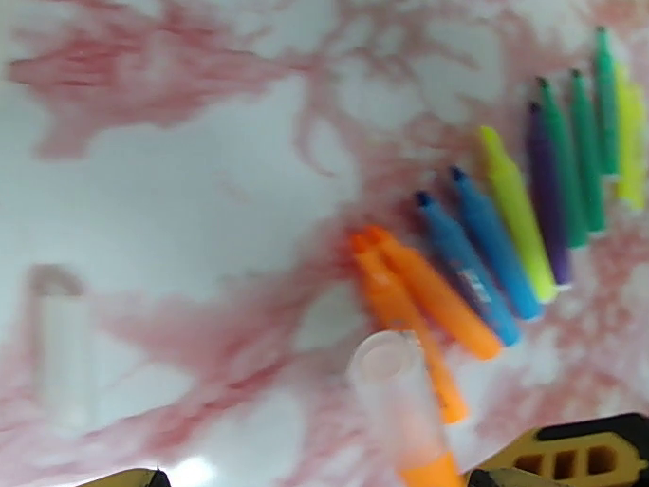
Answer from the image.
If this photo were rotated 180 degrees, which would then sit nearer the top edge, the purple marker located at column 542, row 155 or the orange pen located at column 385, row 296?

the orange pen

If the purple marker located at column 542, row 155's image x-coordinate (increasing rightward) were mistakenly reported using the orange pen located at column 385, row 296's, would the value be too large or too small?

too small

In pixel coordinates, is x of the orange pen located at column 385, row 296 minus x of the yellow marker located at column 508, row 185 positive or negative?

negative

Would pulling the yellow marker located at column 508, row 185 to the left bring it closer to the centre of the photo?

yes

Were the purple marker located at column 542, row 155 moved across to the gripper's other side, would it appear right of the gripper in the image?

no

